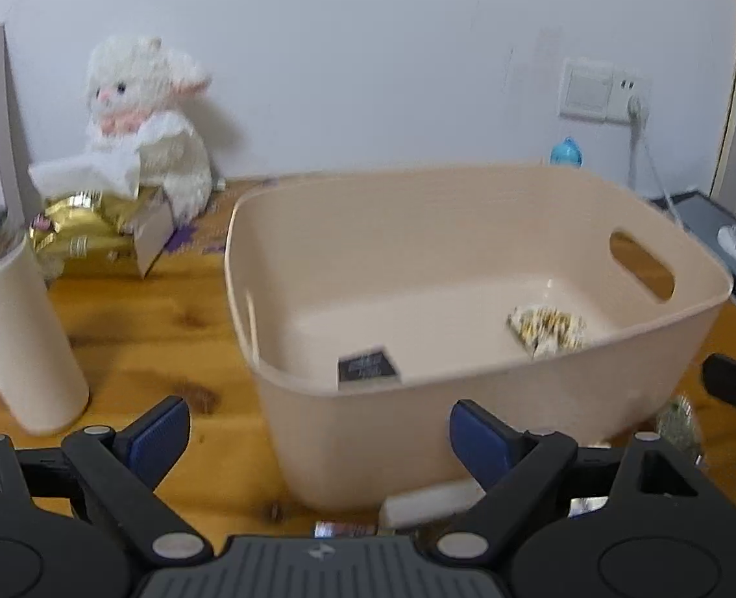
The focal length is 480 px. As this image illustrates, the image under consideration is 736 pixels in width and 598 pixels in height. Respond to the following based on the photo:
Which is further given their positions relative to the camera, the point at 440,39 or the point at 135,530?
the point at 440,39

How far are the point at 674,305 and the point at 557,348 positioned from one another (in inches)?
3.82

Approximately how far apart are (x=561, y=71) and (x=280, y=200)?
526 millimetres

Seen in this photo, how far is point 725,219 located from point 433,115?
55.5 cm

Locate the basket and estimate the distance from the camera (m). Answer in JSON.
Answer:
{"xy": [476, 386], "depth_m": 0.193}

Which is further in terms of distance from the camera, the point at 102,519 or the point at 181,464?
the point at 181,464

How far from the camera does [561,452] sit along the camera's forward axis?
92 millimetres

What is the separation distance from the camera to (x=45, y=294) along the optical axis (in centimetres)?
26.3

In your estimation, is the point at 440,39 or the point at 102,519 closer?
the point at 102,519

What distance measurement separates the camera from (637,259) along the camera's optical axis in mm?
496

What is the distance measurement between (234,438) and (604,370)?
230 millimetres

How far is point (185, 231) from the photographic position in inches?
20.99

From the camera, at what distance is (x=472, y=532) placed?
66mm

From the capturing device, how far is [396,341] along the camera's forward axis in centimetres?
37.8

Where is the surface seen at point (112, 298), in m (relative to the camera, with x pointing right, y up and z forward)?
(-0.248, -0.001, 0.425)

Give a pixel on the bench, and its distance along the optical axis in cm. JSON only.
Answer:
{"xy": [139, 333], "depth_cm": 38.5}

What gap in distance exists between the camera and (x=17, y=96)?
0.516m

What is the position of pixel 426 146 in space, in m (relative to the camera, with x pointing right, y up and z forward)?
(0.087, 0.218, 0.670)

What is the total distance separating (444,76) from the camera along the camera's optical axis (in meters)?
0.610
